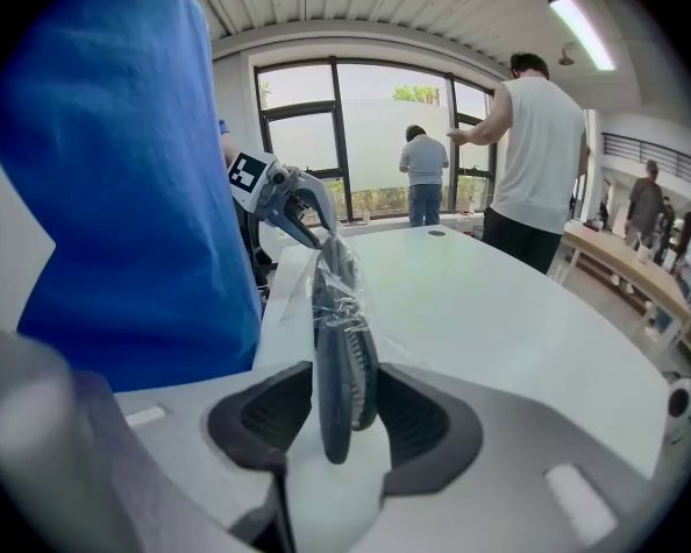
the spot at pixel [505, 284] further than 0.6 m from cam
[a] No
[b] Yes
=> [a] No
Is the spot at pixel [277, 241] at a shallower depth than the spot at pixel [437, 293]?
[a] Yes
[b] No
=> [b] No
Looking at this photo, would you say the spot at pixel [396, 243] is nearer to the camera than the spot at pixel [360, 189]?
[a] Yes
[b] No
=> [a] Yes
